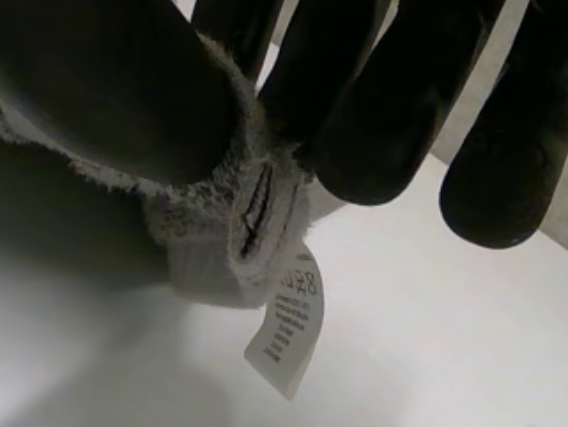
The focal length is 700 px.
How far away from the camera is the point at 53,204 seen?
26.0 cm

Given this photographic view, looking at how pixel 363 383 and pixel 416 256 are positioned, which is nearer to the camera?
pixel 363 383

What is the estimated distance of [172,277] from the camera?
260 millimetres

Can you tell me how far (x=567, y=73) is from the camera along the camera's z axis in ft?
0.38

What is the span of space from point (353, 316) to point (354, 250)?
6.5 centimetres

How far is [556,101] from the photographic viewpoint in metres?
0.12

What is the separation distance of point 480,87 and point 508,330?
0.920ft

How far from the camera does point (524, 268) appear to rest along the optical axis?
0.49 m

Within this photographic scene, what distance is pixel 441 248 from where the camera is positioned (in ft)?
1.43

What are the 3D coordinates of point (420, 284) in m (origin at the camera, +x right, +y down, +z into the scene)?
(0.072, 0.038, 0.371)

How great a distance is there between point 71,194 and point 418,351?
6.37 inches

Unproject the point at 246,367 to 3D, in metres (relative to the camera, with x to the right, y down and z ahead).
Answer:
(-0.013, 0.053, 0.238)

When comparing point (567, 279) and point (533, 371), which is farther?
point (567, 279)

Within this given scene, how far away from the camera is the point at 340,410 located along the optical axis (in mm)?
245

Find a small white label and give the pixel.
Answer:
(289,316)

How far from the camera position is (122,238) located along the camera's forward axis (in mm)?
266

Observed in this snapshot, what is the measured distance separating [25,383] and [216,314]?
8.3cm

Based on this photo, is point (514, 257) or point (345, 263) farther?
point (514, 257)
